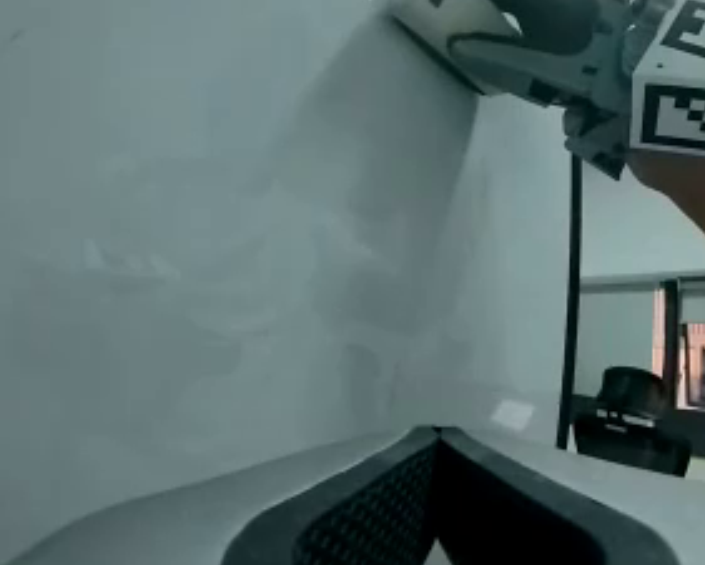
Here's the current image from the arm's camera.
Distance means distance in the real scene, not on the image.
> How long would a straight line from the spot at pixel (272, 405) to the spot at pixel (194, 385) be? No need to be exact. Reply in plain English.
I get 4cm.
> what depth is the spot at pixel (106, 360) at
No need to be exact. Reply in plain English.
15cm.
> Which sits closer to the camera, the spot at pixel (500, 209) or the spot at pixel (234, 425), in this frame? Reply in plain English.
The spot at pixel (234, 425) is closest.
